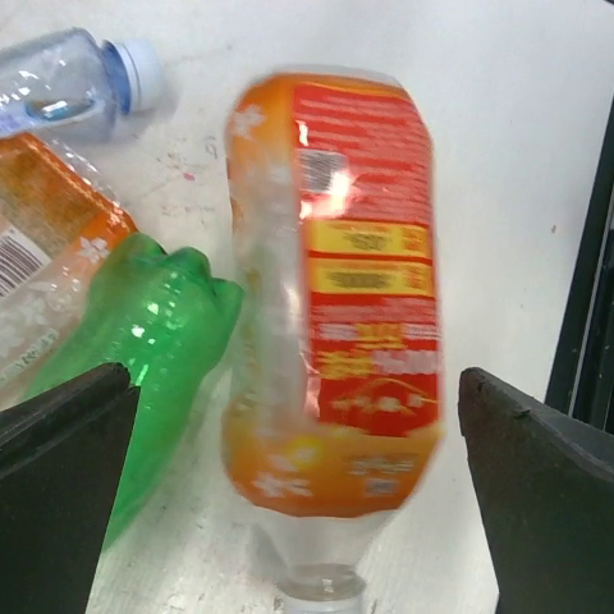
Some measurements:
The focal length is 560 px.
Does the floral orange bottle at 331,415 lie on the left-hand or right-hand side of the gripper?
right

